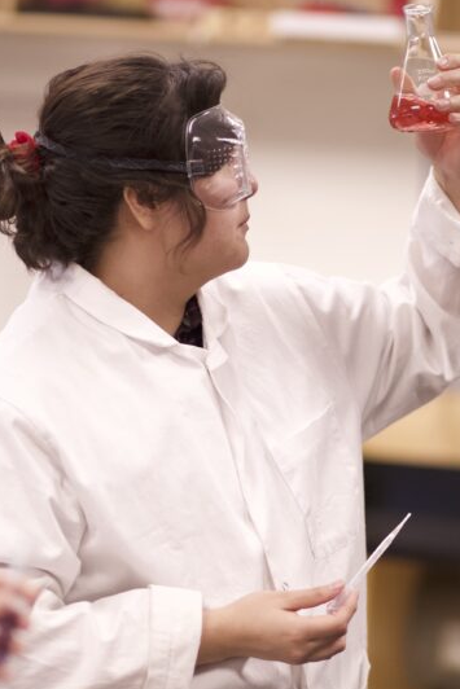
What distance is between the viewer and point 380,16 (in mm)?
5065

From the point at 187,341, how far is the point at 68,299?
0.65 ft

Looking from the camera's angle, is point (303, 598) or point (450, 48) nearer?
point (303, 598)

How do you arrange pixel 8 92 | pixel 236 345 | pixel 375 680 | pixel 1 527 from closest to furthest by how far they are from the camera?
pixel 1 527, pixel 236 345, pixel 375 680, pixel 8 92

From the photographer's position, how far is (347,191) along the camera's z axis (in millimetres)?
5559

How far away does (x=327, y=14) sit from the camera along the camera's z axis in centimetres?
500

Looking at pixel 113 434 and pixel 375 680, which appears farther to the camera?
pixel 375 680

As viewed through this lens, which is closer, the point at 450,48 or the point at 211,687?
the point at 211,687

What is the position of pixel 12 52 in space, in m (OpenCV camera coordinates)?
(-0.76, -1.02, 5.79)

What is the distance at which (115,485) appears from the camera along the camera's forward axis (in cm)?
193

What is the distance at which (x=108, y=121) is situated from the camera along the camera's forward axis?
6.59ft

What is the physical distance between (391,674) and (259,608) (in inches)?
118

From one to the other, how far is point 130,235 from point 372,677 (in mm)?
2806

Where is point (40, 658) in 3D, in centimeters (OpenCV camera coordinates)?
(-21, 34, 180)

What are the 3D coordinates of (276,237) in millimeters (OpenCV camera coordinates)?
(160, -366, 5662)

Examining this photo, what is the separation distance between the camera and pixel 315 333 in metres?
2.24

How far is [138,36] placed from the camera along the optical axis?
5.35m

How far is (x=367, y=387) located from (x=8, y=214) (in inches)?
22.3

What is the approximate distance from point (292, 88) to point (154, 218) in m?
3.62

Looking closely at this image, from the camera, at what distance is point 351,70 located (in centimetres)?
550

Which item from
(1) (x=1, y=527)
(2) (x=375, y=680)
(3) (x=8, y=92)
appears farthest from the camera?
(3) (x=8, y=92)

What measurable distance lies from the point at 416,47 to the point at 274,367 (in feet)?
1.49

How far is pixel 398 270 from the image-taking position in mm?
5504
